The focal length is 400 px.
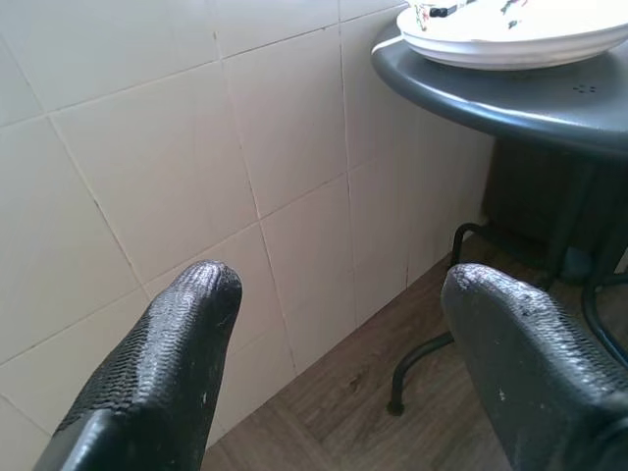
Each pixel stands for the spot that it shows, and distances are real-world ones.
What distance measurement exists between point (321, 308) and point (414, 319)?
0.906ft

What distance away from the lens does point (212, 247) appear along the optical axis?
58.3 cm

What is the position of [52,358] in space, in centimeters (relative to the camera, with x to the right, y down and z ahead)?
(-33.6, 15.7, 50.0)

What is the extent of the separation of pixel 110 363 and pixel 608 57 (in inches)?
17.95

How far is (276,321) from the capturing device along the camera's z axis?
761 millimetres

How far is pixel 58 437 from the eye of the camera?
0.188 ft

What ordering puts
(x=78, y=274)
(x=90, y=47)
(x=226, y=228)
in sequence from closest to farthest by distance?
(x=90, y=47)
(x=78, y=274)
(x=226, y=228)

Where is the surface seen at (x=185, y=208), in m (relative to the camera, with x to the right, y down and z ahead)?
(-0.176, -0.035, 0.529)

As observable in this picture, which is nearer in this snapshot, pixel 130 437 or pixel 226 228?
pixel 130 437

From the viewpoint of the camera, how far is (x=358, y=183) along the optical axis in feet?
2.44

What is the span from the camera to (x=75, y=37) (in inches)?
14.78

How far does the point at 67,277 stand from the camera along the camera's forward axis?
46.8 centimetres

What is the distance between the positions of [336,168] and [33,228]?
0.44 metres

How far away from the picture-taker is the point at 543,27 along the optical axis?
1.302 feet

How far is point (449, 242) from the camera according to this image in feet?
3.72

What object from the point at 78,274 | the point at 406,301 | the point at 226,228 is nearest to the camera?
the point at 78,274

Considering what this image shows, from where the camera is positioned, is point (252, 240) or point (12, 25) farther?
point (252, 240)

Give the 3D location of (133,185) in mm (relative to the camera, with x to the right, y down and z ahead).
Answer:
(-220, -58, 473)

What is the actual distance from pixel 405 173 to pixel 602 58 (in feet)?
1.56

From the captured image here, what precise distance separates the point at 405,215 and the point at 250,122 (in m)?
0.47

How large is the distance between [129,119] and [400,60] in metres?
0.30

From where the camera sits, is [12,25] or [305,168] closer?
[12,25]

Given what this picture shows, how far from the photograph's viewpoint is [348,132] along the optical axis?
2.197 feet
